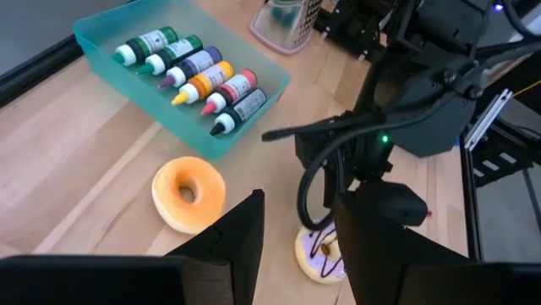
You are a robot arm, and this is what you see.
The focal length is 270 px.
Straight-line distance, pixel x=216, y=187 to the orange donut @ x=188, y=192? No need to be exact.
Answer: 4 cm
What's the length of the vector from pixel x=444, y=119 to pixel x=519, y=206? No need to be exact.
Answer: 265 cm
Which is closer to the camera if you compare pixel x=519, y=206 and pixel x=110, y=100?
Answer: Pixel x=110, y=100
